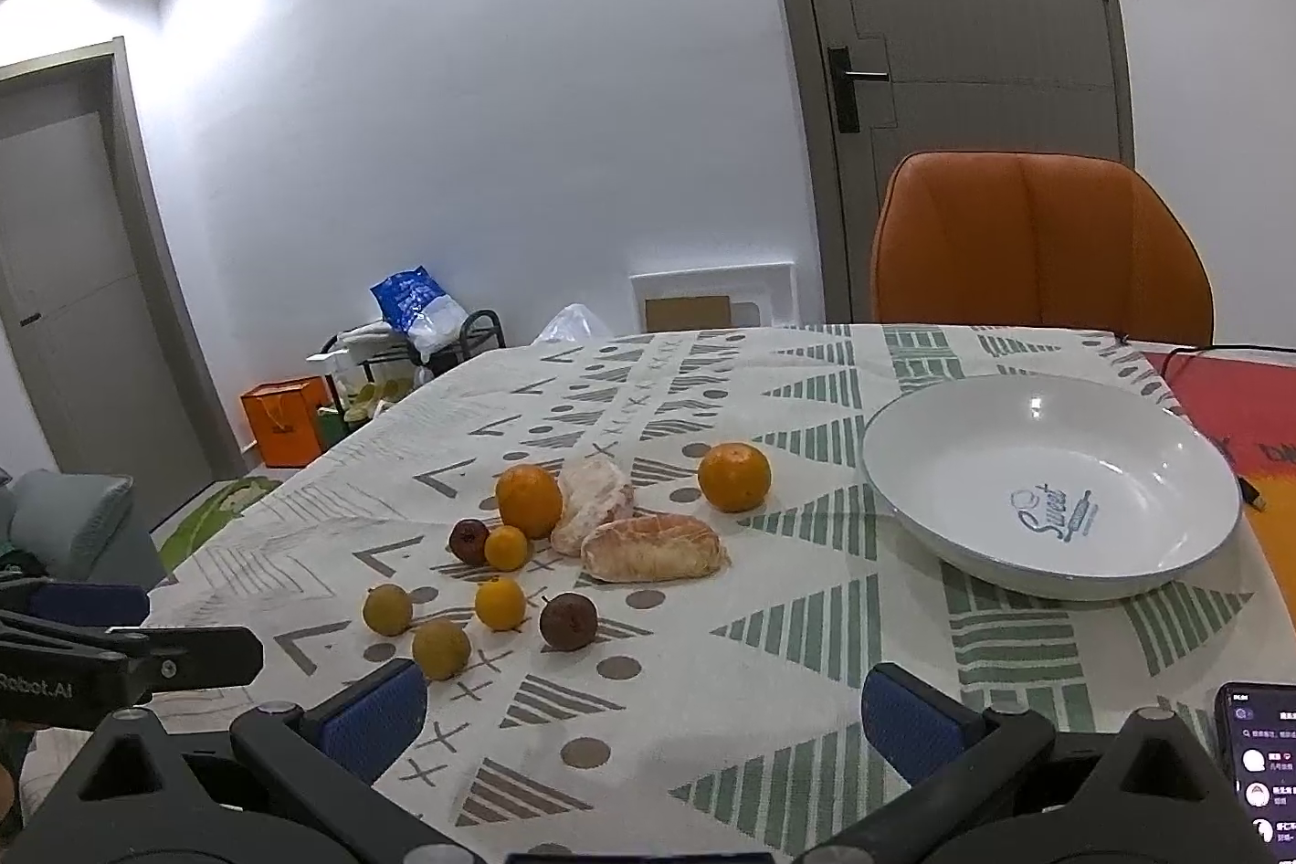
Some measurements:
How wide do my fingers need to spread to hold the dark brown wrinkled fruit at (567, 623)? (Unit: inches)
Roughly 1.0 in
Report the depth value at the patterned cloth at (704, 726). (Unit: inches)
Roughly 9.8 in
